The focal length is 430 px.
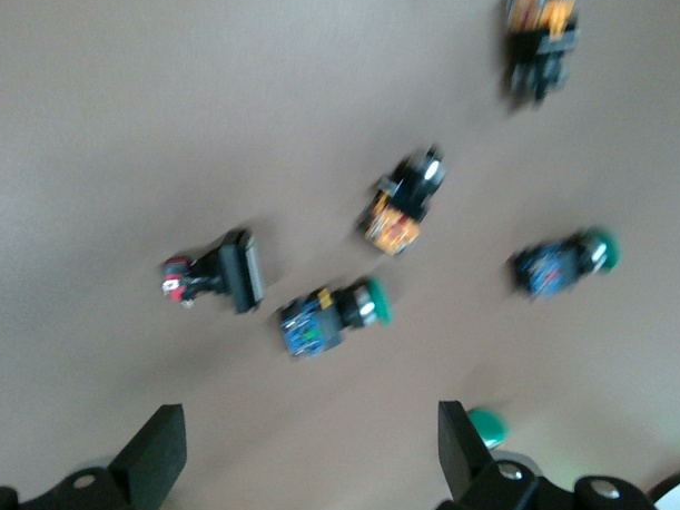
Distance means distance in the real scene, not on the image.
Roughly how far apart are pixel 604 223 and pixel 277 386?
316 millimetres

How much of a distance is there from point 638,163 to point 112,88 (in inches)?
16.02

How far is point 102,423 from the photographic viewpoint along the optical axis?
323 mm

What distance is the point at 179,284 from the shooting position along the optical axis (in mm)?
283

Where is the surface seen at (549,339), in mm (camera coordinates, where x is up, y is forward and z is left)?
(-80, 406, -198)

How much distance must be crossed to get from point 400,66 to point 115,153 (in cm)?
19.3

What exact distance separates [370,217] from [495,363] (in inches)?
7.73

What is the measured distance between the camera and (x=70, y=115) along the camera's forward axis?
0.832 ft

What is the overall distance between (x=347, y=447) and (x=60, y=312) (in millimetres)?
258

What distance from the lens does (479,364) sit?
395 millimetres

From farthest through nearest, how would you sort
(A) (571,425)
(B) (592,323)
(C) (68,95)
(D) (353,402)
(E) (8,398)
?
(A) (571,425) → (B) (592,323) → (D) (353,402) → (E) (8,398) → (C) (68,95)

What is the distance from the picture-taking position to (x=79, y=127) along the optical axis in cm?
25.7

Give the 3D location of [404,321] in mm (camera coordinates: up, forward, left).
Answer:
(-55, 359, -54)

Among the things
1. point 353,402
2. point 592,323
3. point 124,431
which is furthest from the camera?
point 592,323

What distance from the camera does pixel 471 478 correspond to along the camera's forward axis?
113mm

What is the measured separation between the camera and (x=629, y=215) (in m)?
0.381

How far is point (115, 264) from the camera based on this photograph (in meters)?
0.288

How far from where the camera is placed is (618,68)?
330 millimetres

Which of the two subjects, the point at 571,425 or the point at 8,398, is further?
the point at 571,425

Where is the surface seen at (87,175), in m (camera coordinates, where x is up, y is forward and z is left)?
(0.050, 0.266, 0.158)

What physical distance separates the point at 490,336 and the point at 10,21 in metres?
0.404

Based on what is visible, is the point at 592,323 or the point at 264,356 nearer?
the point at 264,356

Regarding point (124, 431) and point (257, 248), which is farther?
point (124, 431)
